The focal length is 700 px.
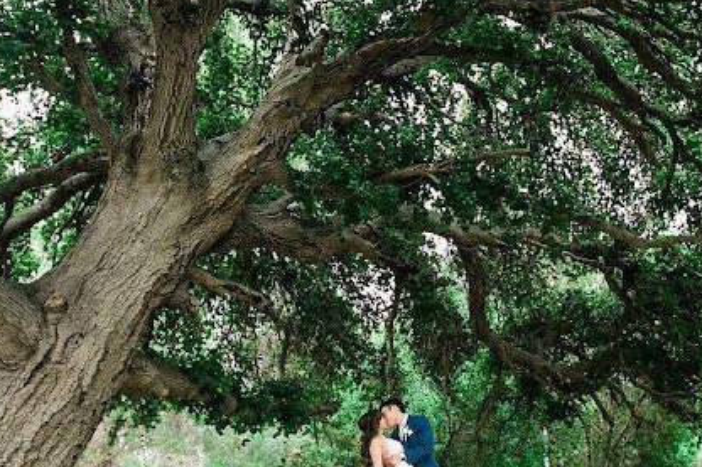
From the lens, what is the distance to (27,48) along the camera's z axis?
566 cm

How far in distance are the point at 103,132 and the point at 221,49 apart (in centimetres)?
307

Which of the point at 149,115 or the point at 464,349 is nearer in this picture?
the point at 149,115

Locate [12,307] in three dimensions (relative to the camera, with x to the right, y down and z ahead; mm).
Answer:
(-2558, 552, 5727)

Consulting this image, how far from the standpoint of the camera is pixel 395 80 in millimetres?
7434

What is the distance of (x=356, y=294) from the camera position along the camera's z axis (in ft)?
30.1

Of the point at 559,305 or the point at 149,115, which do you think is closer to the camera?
the point at 149,115

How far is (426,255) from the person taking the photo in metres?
8.17

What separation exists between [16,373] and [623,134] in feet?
21.4

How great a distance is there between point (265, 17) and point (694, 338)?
5850mm

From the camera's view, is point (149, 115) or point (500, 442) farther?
point (500, 442)

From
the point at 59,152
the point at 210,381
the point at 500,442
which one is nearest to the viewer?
the point at 210,381

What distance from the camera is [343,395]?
13.7m

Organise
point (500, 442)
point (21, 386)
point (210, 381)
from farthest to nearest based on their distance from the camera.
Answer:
1. point (500, 442)
2. point (210, 381)
3. point (21, 386)

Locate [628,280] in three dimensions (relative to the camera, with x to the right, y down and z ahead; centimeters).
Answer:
(302, 51, 732)

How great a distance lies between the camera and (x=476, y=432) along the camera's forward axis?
904 centimetres

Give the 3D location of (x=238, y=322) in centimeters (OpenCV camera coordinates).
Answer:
(-142, 115, 946)

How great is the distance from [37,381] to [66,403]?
0.27 meters

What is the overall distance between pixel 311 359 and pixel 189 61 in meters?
5.18

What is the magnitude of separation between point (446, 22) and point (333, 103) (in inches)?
53.7

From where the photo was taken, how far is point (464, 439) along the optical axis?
1209 centimetres

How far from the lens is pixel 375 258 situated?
7.50 m

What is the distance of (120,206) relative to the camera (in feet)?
20.8
